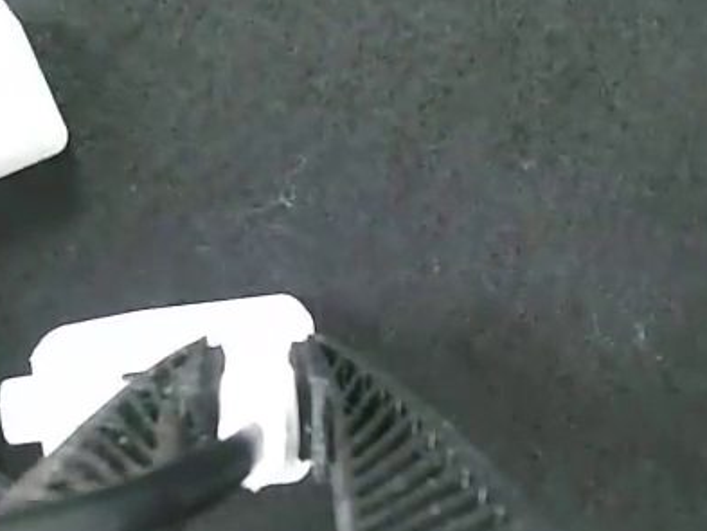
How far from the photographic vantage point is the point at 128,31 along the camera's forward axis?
15.6 cm

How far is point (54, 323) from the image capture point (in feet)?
0.505

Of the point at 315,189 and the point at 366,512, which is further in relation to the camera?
the point at 315,189

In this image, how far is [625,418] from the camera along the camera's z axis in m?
0.167

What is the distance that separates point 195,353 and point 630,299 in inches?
3.61

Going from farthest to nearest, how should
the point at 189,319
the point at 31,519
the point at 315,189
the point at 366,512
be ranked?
the point at 315,189 → the point at 189,319 → the point at 366,512 → the point at 31,519

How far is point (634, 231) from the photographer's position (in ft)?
0.550

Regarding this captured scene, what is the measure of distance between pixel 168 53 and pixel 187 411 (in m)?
0.078

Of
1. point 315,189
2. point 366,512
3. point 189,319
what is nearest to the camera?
point 366,512

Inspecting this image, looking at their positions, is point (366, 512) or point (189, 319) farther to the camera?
point (189, 319)

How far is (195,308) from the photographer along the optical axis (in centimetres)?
14.0

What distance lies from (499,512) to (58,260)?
10.0 centimetres

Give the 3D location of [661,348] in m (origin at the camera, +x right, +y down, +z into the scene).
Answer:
(0.062, 0.017, 0.168)

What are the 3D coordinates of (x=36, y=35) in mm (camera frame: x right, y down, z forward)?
(-61, -44, 154)

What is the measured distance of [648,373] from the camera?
0.168 meters

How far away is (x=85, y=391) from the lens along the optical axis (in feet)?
0.430

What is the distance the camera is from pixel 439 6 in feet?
0.535

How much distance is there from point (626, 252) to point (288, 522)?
8.6 cm

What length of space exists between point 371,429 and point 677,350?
0.086 m

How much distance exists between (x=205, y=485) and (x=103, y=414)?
0.76 inches

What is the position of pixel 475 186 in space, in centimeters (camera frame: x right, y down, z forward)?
(2.4, -1.6, 16.4)

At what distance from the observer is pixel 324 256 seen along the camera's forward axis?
0.160 m

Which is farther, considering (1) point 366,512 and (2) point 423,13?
(2) point 423,13
